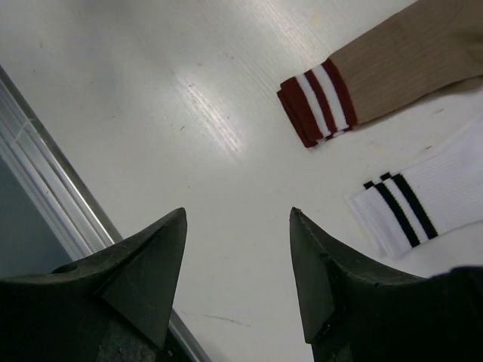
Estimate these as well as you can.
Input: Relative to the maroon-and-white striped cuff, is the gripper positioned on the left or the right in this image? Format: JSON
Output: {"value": "left"}
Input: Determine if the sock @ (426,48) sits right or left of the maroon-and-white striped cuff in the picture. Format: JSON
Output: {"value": "right"}
